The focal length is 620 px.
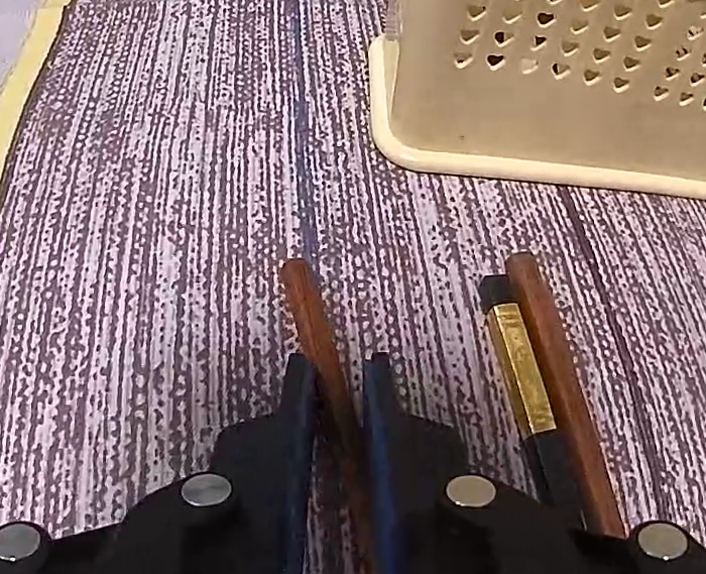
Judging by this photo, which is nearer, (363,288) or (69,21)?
(363,288)

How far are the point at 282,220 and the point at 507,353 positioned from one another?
6.4 centimetres

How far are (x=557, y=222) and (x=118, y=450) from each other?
0.126 m

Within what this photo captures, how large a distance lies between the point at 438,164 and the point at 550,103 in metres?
0.035

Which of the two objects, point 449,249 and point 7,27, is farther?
point 7,27

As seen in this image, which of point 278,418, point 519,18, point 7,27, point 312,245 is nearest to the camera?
point 278,418

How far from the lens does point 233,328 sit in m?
0.137

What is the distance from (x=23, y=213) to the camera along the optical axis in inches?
5.72

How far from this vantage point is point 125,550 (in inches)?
2.62

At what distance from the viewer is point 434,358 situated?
0.139 m

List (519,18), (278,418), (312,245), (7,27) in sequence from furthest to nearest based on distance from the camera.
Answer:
(7,27), (312,245), (519,18), (278,418)

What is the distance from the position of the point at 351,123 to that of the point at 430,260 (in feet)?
0.167

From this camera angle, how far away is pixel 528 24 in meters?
0.130

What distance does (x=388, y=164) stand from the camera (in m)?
0.169

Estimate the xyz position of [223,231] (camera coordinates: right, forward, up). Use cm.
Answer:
(-3.2, 15.1, 1.3)

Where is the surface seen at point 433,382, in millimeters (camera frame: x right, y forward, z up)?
(18, 136, -21)

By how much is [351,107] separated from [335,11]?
0.052 m

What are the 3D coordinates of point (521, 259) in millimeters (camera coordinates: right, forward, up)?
(42, 150, 6)

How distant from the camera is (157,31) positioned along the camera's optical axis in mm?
190

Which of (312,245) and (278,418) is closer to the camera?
(278,418)

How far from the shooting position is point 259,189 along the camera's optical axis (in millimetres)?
159

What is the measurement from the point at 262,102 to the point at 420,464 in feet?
0.409

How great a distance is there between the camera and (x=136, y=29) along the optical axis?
19.0 cm
